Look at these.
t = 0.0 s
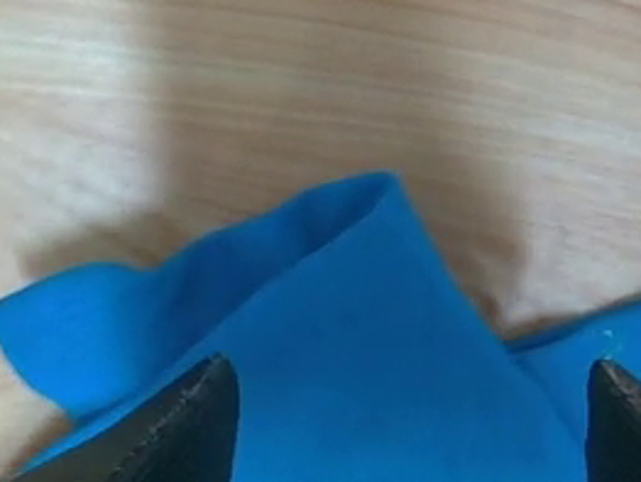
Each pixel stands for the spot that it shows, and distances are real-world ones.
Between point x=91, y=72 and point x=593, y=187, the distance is 8.5 cm.
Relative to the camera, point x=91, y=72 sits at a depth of 15.6 cm.
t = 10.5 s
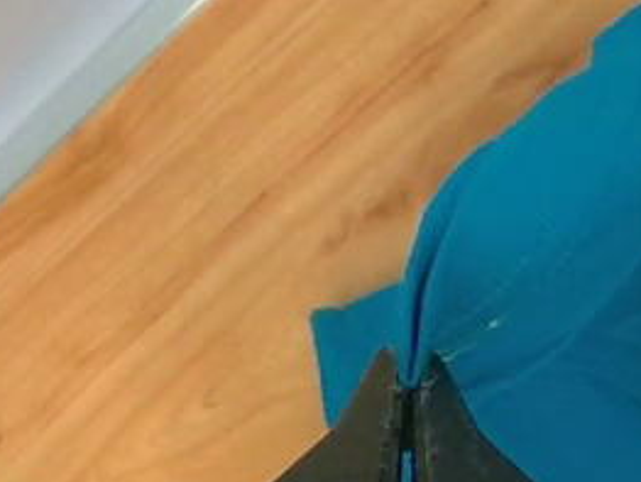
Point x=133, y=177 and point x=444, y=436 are 35.7 cm apart.
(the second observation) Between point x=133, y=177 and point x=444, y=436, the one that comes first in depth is point x=444, y=436.
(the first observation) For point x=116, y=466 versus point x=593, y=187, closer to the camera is point x=116, y=466.
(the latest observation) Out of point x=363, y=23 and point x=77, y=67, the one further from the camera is point x=77, y=67.
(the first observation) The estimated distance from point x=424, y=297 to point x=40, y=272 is 6.6 cm.
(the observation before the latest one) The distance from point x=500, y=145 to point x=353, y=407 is 5.3 cm.
